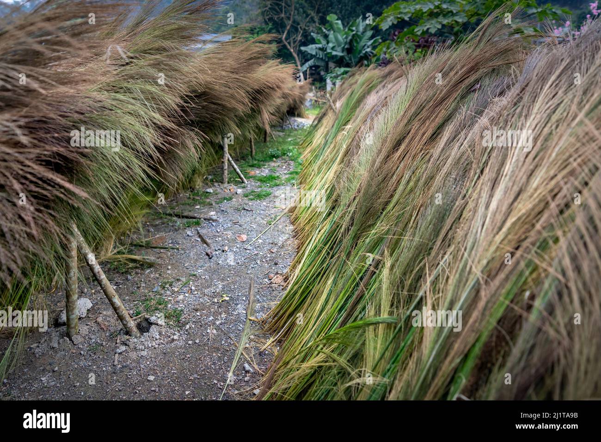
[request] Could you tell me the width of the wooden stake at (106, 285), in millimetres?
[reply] 49 mm
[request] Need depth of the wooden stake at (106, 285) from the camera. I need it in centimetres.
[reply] 194.5 cm
